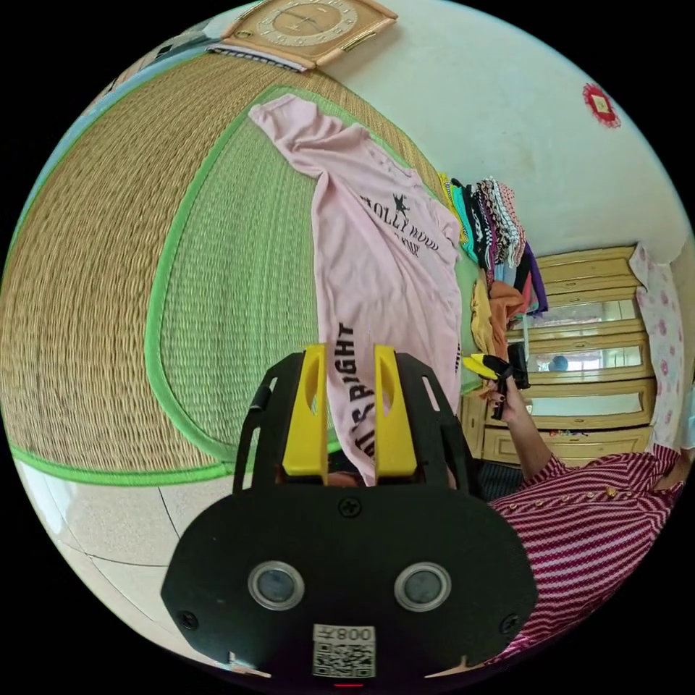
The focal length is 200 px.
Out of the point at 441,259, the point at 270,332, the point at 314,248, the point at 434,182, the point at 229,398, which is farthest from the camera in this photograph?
the point at 434,182

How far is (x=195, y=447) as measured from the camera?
12.8cm

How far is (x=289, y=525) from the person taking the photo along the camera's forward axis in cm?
4.2

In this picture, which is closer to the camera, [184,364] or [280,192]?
[184,364]

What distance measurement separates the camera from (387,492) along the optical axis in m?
0.050

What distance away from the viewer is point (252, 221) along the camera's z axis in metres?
0.167

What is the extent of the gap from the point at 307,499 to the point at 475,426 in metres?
2.007

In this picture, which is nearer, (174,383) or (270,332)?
(174,383)

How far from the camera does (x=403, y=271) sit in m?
0.345

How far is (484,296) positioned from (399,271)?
679 mm

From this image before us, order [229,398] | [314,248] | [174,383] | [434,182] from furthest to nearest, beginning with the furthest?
[434,182] > [314,248] > [229,398] > [174,383]

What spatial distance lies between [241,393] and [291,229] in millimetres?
180

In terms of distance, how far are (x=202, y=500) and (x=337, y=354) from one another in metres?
0.209

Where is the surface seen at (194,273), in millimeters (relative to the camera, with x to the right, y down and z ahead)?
(-132, -68, 133)

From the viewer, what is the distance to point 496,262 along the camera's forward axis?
737 millimetres

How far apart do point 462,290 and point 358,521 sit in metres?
0.729

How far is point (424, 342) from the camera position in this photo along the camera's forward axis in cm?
37.1

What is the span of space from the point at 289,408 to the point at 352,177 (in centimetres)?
37.3

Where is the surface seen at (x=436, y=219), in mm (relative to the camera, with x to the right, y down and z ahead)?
(254, -403, 503)

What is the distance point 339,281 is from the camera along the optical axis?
9.49 inches

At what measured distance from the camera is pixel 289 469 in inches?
2.41

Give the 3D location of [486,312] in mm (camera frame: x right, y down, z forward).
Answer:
(605, -186, 783)

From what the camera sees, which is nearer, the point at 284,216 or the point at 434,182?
the point at 284,216
